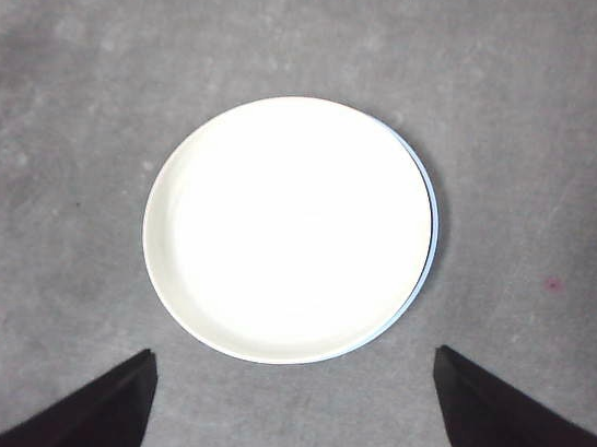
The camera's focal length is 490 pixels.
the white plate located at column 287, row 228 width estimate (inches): 8.8
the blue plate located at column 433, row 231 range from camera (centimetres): 33.7
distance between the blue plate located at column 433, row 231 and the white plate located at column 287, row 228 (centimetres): 10.8
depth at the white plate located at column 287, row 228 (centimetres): 37.5
